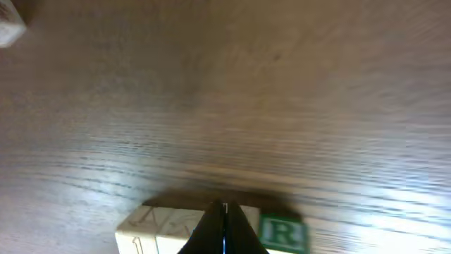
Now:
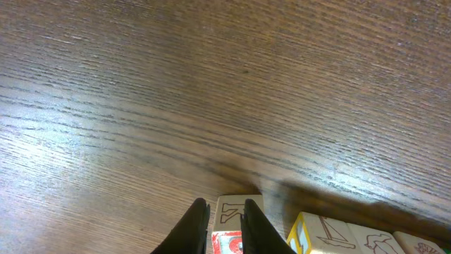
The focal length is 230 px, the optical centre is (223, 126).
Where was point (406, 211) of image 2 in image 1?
[214, 188]
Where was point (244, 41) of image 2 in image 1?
[48, 92]
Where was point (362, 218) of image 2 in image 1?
[186, 202]
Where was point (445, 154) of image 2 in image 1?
[207, 129]
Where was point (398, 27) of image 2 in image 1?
[118, 51]
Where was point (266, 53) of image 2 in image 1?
[61, 95]
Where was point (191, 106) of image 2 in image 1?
[43, 142]
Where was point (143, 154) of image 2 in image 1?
[34, 183]
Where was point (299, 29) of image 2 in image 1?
[69, 74]
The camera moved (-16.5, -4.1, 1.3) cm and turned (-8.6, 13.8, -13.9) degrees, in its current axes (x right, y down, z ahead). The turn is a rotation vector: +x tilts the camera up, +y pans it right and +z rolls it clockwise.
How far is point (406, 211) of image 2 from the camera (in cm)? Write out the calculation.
Same point in image 1: (214, 188)
Lens distortion: small
Corrected for the turn = (214, 188) rotated by (8.6, -13.8, 13.9) degrees = (147, 143)
Parallax in x = 147 - 406 = -259 px
Pixels from centre = 147 - 223 = -76 px
Depth = (focal length * move right - pixels from centre * move ahead) / parallax = (230 * (-16.5) - (-76) * 1.3) / (-259) = (-3795 - (-98.8)) / (-259) = -3696.2 / (-259) = 14.3 cm
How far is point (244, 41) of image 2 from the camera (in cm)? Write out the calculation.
Same point in image 1: (48, 92)
Lens distortion: small
Corrected for the turn = (48, 92) rotated by (8.6, -13.8, 13.9) degrees = (-52, -22)
Parallax in x = -52 - 244 = -296 px
Pixels from centre = -52 - 223 = -275 px
Depth = (focal length * move right - pixels from centre * move ahead) / parallax = (230 * (-16.5) - (-275) * 1.3) / (-296) = (-3795 - (-357.5)) / (-296) = -3437.5 / (-296) = 11.6 cm
